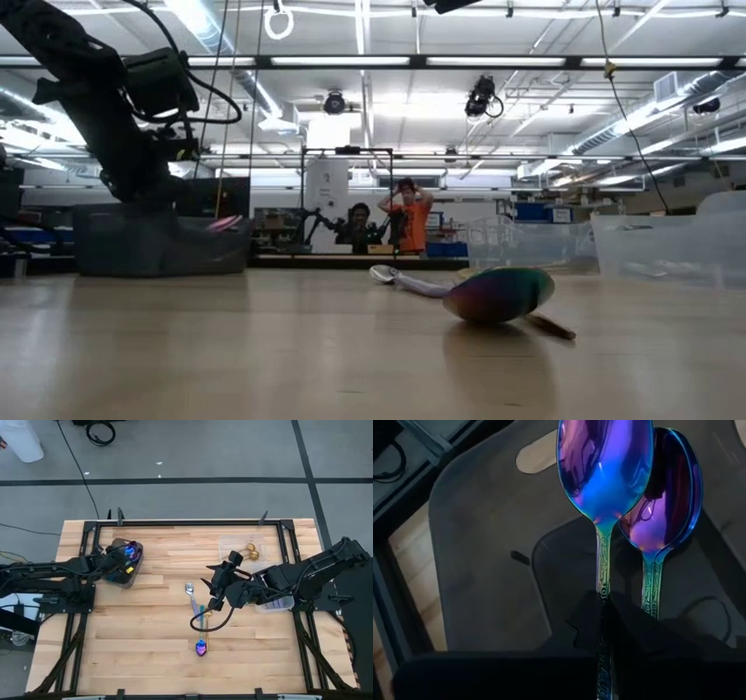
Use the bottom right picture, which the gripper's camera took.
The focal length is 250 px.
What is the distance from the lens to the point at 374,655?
0.218 m

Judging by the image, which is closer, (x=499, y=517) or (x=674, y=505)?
(x=674, y=505)

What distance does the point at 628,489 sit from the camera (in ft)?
0.342

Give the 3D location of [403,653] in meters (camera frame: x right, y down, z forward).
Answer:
(-0.109, 0.065, 0.186)

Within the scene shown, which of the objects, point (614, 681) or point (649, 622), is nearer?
point (649, 622)

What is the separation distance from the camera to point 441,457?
22.6cm

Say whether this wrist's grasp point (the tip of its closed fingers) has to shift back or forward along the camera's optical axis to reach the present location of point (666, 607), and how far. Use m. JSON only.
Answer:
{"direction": "forward", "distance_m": 0.037}

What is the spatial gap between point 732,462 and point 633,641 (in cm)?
15.5

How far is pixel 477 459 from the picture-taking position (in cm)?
23.7

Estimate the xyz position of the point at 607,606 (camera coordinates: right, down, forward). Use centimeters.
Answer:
(1.8, 1.8, 9.4)

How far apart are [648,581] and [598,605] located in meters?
0.053

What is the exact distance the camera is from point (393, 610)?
20.1 centimetres

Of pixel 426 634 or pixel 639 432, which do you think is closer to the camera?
pixel 639 432

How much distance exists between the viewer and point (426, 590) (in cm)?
21.9

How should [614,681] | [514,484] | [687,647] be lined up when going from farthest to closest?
[514,484] → [614,681] → [687,647]

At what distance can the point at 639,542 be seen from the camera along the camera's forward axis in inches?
5.00

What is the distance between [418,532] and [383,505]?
0.041m

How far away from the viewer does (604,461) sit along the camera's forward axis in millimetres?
103

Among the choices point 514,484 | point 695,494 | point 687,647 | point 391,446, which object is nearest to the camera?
point 687,647

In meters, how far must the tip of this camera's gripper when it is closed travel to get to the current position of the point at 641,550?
0.039

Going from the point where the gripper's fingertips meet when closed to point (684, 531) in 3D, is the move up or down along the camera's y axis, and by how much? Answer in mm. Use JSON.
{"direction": "up", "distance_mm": 34}

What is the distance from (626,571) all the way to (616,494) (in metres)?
0.065

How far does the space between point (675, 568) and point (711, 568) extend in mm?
20

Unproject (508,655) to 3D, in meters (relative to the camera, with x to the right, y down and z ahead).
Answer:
(-0.007, 0.014, 0.037)

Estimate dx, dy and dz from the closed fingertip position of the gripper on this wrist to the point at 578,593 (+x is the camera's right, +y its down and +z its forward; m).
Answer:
(-0.008, 0.002, 0.058)

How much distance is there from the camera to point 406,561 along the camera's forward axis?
239mm
